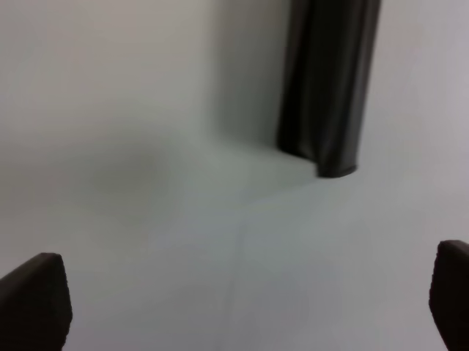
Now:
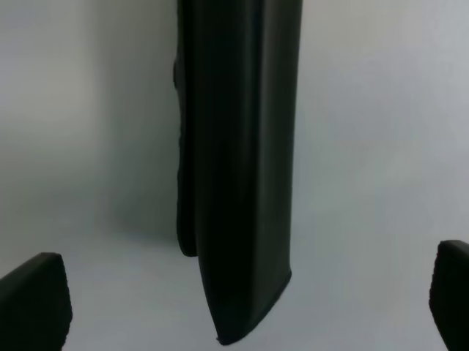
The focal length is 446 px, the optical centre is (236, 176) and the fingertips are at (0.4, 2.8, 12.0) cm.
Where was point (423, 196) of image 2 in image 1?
out of view
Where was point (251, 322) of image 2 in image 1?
[338, 172]
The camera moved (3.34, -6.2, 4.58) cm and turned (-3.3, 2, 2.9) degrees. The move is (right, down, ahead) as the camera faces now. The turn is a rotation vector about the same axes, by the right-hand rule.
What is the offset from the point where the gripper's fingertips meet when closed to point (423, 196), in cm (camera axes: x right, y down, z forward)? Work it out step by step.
Same point in image 1: out of view, so can't triangulate
Depth by eye ≈ 19.8 cm
Right of the camera = (x - centre x) * depth / focal length = (423 - 236) * 19.8 / 446 = 8.3 cm
Down from the camera = (y - centre y) * depth / focal length = (196 - 176) * 19.8 / 446 = 0.9 cm
Offset = (right, down, depth) - fingertips = (8.3, 0.9, 19.8) - (0.4, 2.8, 12.0) = (7.9, -1.9, 7.8) cm
Would closing now pinch that exact spot? no
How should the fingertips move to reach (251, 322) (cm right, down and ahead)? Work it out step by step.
Same point in image 1: (338, 172)
Lens distortion: small
Without the rotation = (338, 172) rotated by (3.3, -2, -2.9) degrees = (321, 142)
Parallax in y = 142 - 322 = -180 px
Pixels from centre = 142 - 176 = -34 px
Depth = (focal length * move down - pixels from centre * move ahead) / parallax = (446 * (-6.2) - (-34) * 4.58) / (-180) = (-2765.2 - (-155.72)) / (-180) = -2609.48 / (-180) = 14.5 cm
Right of the camera = (x - centre x) * depth / focal length = (251 - 236) * 14.5 / 446 = 0.5 cm
Down from the camera = (y - centre y) * depth / focal length = (322 - 176) * 14.5 / 446 = 4.7 cm
Offset = (right, down, depth) - fingertips = (0.5, 4.7, 14.5) - (0.4, 2.8, 12.0) = (0.1, 1.9, 2.5) cm
Would closing now pinch that exact spot? no
